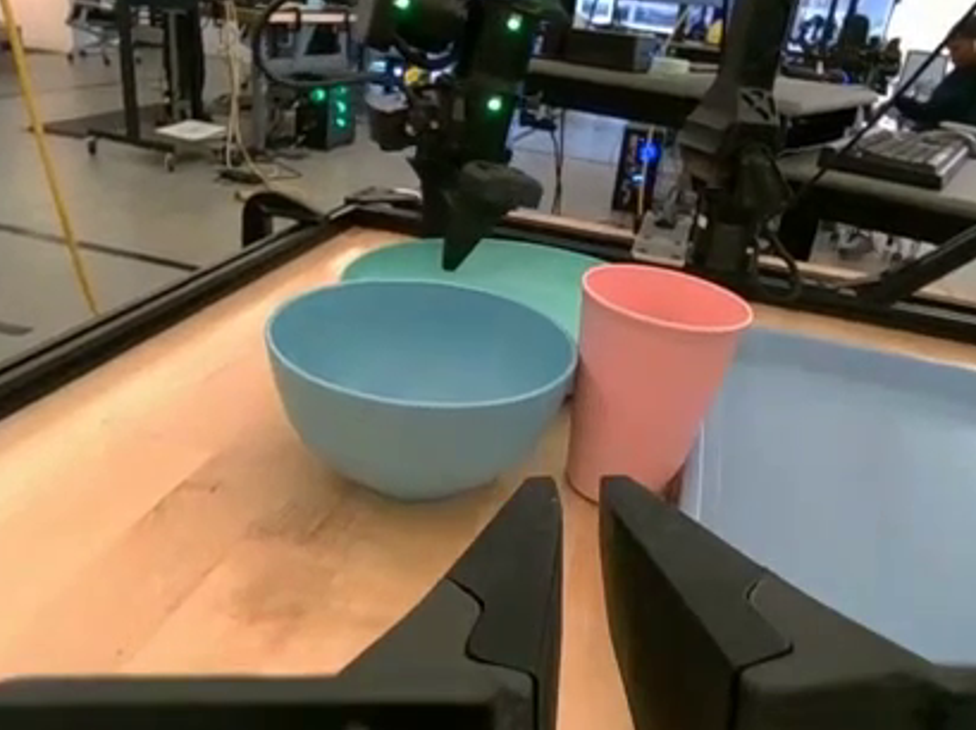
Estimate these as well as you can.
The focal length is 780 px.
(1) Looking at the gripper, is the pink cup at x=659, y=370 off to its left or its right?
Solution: right
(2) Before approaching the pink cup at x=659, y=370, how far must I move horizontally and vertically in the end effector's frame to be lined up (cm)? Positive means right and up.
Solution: (6.2, -6.7)
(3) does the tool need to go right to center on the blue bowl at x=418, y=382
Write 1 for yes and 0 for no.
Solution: 0
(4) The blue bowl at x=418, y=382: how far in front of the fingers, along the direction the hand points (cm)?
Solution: 31.7
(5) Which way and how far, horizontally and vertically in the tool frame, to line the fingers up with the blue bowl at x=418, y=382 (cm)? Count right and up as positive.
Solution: (-5.8, -10.5)
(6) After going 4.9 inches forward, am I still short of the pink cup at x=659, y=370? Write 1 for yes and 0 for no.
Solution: 1
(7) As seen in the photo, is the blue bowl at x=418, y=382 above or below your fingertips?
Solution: above
